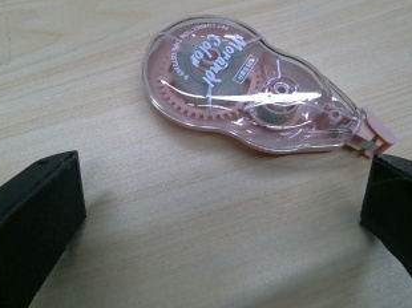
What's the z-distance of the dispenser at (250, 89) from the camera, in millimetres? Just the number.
104
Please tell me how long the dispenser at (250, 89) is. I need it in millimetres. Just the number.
93
